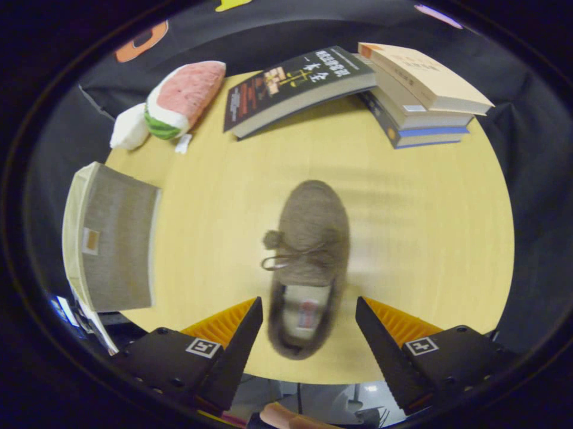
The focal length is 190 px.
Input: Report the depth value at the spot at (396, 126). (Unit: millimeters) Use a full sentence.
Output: The camera sees the spot at (396, 126) at a depth of 218 mm.
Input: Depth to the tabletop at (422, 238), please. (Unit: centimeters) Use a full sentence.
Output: The camera sees the tabletop at (422, 238) at a depth of 21.0 cm.
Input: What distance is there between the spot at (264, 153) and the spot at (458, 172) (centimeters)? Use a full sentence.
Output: The distance of the spot at (264, 153) from the spot at (458, 172) is about 33.2 cm.
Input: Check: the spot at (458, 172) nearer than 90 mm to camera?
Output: Nope
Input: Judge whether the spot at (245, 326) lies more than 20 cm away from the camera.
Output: Nope
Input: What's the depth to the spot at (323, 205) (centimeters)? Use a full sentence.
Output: Along the camera's viewing axis, the spot at (323, 205) is 19.8 cm out.
